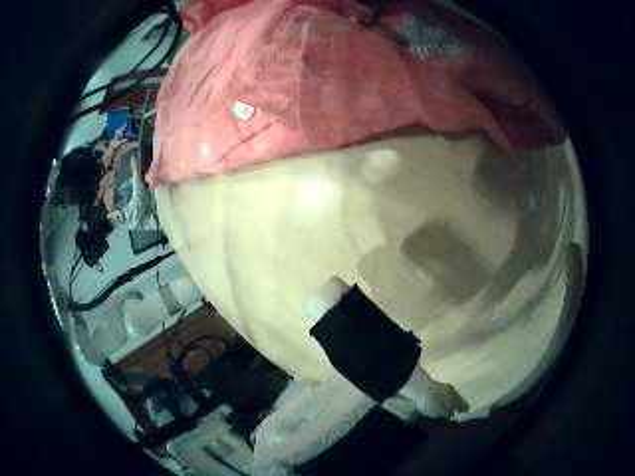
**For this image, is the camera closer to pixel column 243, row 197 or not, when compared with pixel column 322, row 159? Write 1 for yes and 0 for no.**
0

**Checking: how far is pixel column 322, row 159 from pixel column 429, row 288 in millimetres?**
~93 mm

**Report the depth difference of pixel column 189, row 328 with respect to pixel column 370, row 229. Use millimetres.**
~1001 mm

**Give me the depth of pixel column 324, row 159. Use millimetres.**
~75 mm

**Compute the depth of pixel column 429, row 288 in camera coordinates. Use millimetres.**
~67 mm

